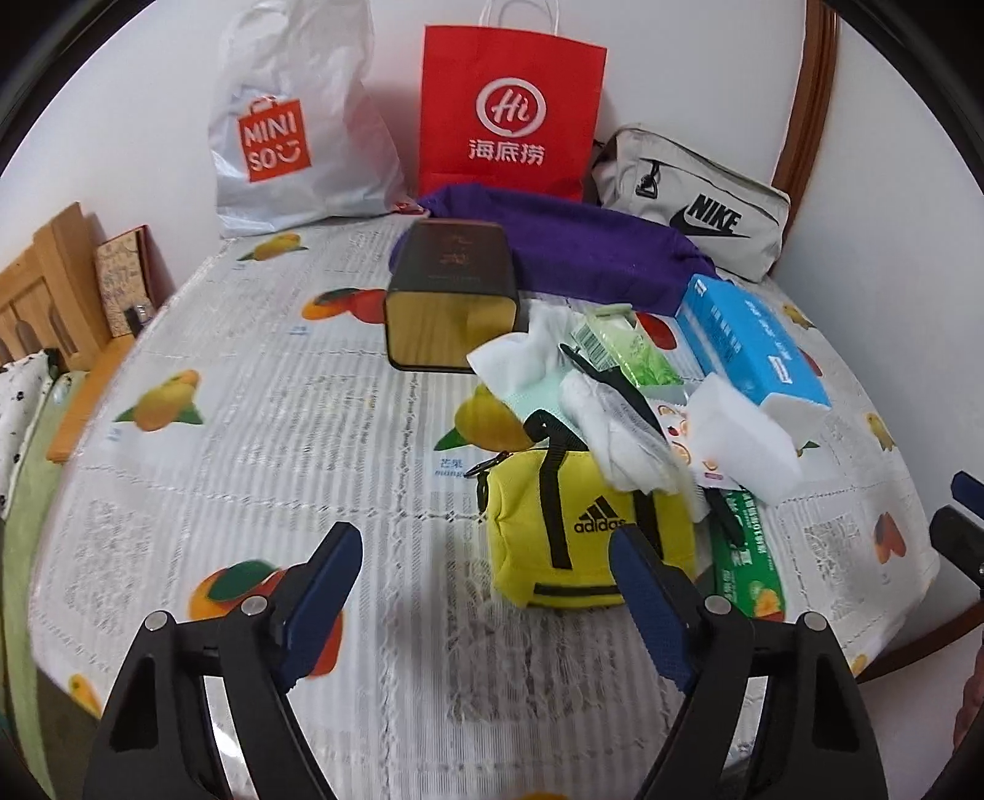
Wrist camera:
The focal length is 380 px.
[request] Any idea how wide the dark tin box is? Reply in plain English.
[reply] Measured across, the dark tin box comes to 77 mm.
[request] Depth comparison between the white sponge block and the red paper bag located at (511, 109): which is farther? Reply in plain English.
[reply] Checking the white sponge block against the red paper bag located at (511, 109), the farther from the camera turns out to be the red paper bag.
